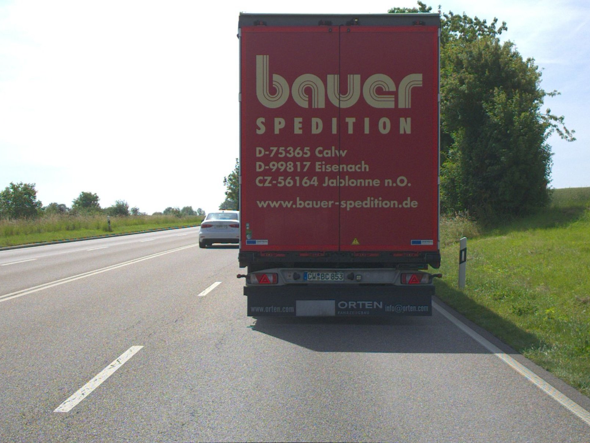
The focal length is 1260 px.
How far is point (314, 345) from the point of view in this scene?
45.3 feet

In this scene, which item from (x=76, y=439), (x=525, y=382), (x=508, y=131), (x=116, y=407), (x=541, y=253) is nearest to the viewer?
(x=76, y=439)

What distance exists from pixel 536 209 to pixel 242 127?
30304 mm

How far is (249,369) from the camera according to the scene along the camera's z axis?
462 inches

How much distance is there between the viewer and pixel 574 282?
24.2 metres

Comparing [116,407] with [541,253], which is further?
[541,253]

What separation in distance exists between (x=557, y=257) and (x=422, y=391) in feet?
68.8

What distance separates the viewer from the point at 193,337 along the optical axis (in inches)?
573

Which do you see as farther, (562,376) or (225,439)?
(562,376)

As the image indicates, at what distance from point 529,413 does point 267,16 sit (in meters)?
7.47

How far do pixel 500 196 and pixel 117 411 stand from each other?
3593 centimetres

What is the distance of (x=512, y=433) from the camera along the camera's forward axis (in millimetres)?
8618

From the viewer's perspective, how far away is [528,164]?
143 ft

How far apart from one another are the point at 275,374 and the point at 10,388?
2367 mm

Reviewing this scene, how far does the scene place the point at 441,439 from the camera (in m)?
8.31

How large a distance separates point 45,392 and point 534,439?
413cm

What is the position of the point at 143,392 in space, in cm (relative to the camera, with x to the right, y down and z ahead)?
(-123, 137, 1025)

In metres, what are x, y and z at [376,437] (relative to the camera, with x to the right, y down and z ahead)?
(0.54, 1.42, 8.36)

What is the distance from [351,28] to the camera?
1556cm

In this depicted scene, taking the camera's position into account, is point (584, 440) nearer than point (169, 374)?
Yes

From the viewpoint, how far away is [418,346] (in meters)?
13.9

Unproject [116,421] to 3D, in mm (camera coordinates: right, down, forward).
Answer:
(-1260, 1403, 8930)

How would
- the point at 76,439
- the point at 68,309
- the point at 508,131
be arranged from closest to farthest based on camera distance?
1. the point at 76,439
2. the point at 68,309
3. the point at 508,131
